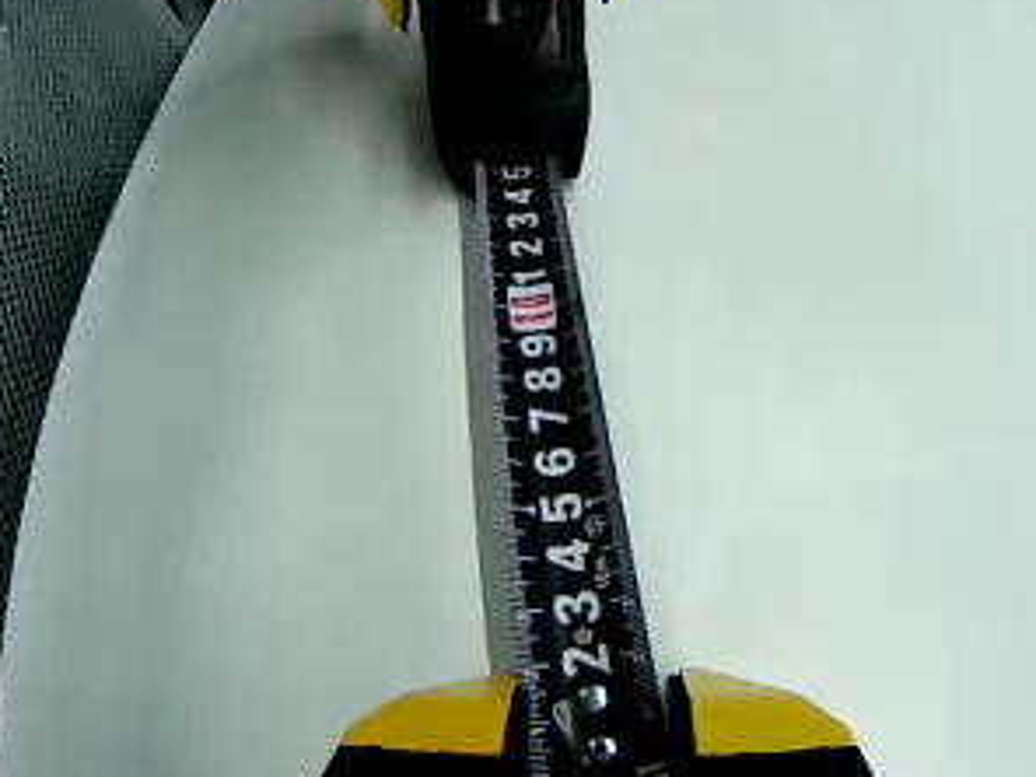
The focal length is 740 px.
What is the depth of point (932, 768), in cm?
11.2
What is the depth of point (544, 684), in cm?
11.1
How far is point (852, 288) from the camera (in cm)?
18.8
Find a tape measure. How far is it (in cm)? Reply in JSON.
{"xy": [575, 600], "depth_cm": 12.2}
